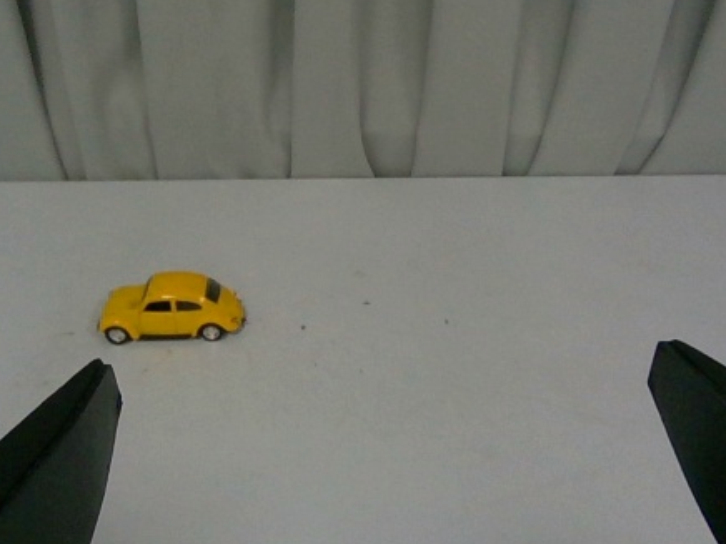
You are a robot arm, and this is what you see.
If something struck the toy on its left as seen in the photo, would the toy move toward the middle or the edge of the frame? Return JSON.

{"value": "the middle"}

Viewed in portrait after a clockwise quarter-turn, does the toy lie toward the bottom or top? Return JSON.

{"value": "top"}

